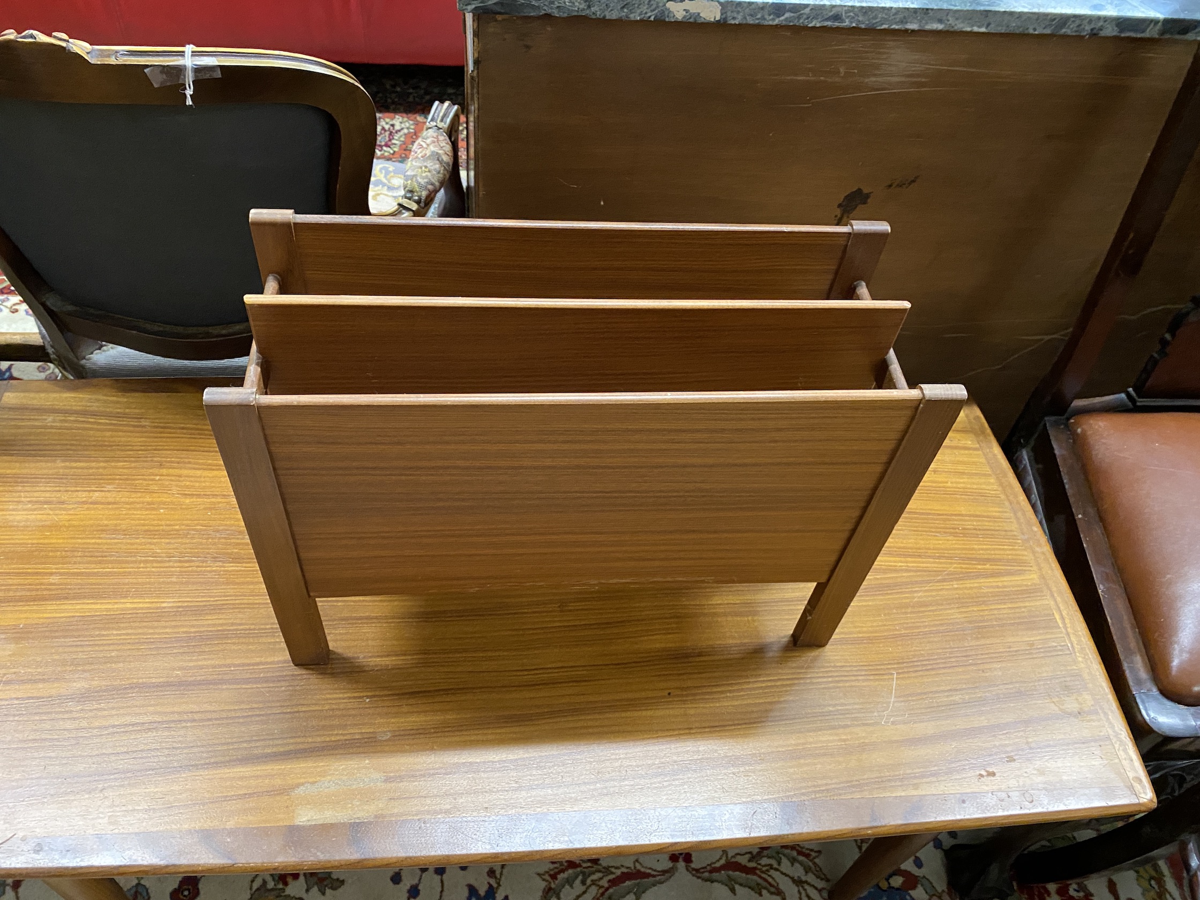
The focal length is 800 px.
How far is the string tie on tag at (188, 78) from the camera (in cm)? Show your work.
Edges: (189, 43), (188, 105)
Real size ~ 5.5 cm
Size in the image = sqrt((189 - 188)**2 + (105 - 43)**2) = 62 px
Depth = focal length * real size / size in the image = 800 * 5.5 / 62 = 71.0 cm
